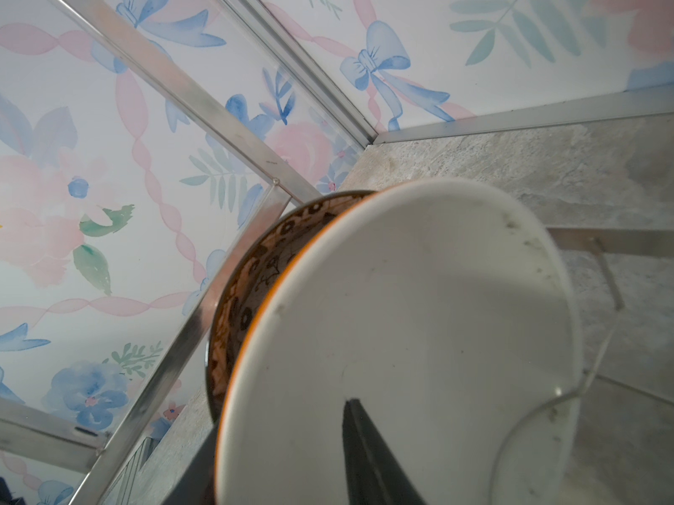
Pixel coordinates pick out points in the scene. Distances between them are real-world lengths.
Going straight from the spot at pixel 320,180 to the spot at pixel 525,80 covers 13.3 inches.
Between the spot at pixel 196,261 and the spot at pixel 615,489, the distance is 20.6 inches.
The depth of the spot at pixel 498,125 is 11.7 inches.
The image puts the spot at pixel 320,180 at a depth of 21.7 inches.
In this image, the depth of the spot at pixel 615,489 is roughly 5.0 inches.
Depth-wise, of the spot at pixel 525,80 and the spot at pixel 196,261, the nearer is the spot at pixel 525,80.
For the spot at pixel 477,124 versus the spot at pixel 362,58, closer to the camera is the spot at pixel 477,124.
